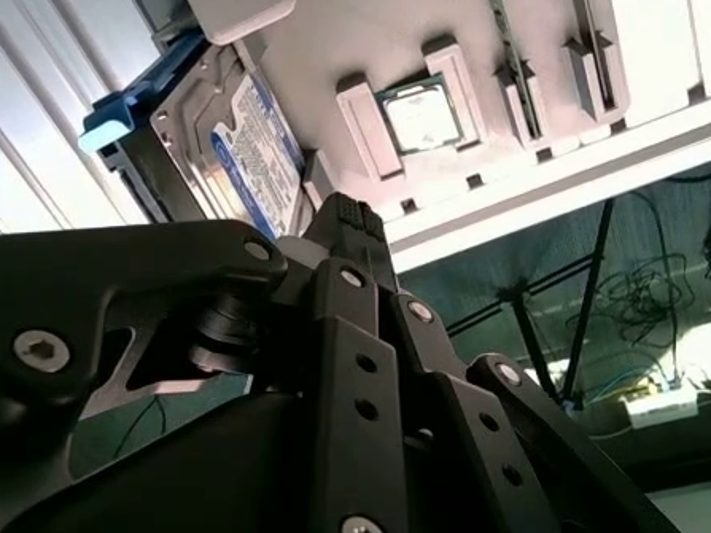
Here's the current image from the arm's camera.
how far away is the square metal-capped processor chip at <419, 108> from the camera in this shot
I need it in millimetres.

323 millimetres

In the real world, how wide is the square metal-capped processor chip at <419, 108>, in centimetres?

3.3 centimetres

